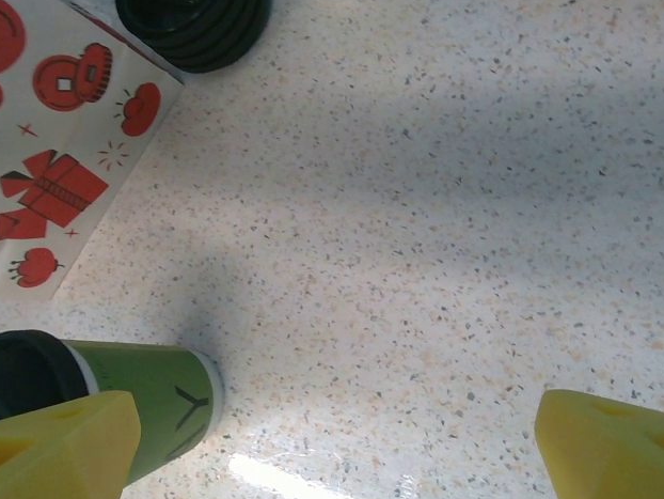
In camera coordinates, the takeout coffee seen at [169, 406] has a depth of 20.9 cm.
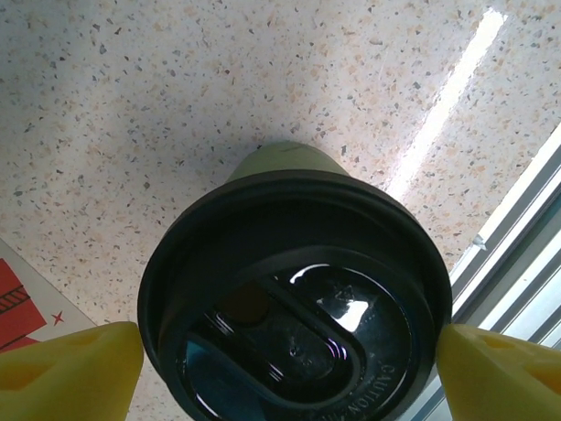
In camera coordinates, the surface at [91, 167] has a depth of 19.6 cm.
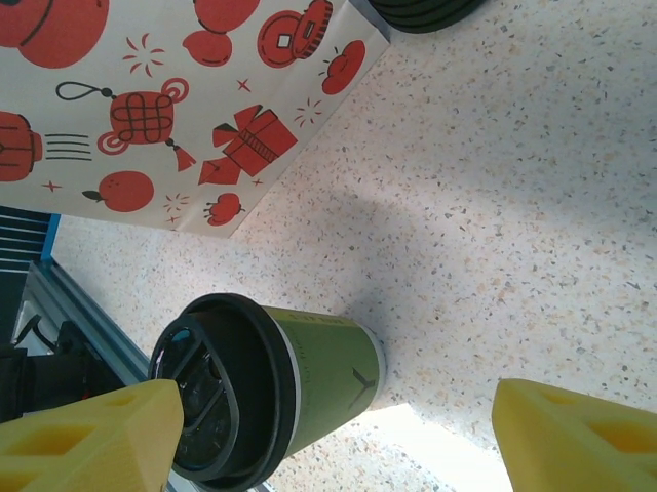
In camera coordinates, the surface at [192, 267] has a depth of 39.3 cm.
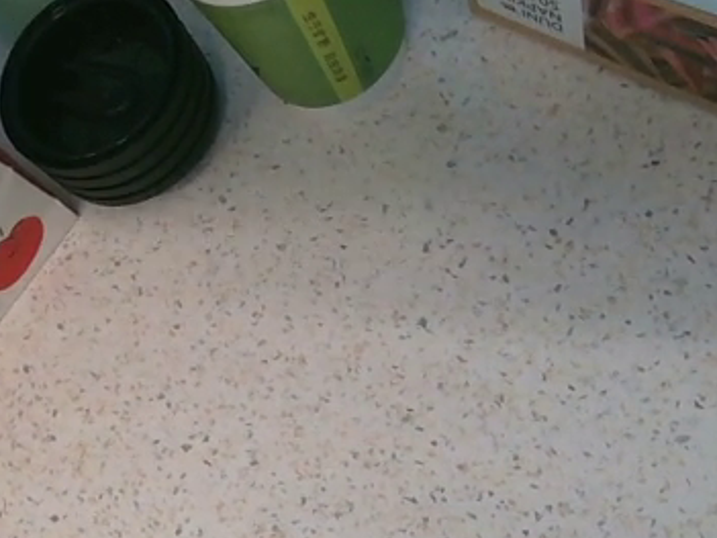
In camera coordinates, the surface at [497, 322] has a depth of 31.1 cm.
